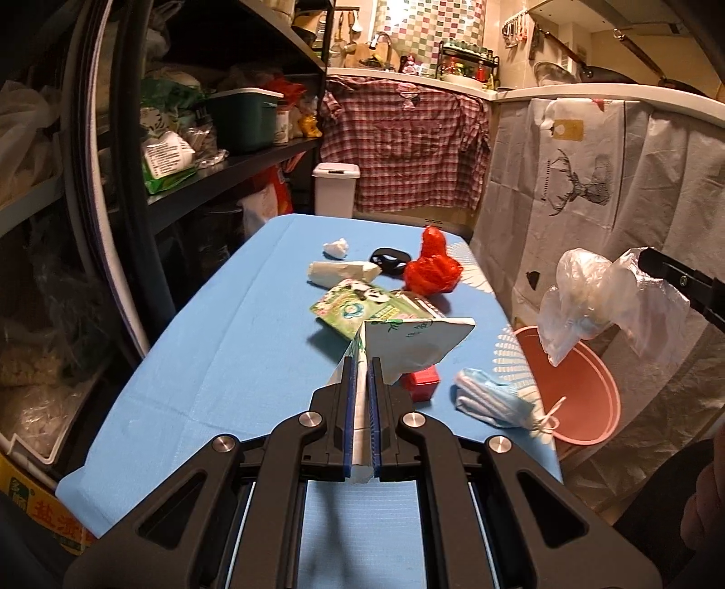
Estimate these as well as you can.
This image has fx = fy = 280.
Input: Please report the distance between the lens and the blue table at (x=227, y=345). [inches]
Output: 11.5 inches.
Input: Please report the distance between the lens and the flattened white carton at (x=417, y=345). [inches]
Output: 6.4 inches.
Input: Please report the distance between the lens and the point at (x=558, y=181). [inches]
Output: 21.7 inches.
Input: Please report the distance between the lens and the point at (x=161, y=109). [inches]
Output: 11.1 inches.
Input: Please report the distance between the lens and the point at (x=200, y=224). [inches]
Output: 23.5 inches.
Input: Please report the distance between the lens and the point at (x=140, y=399). [inches]
Output: 8.1 inches.
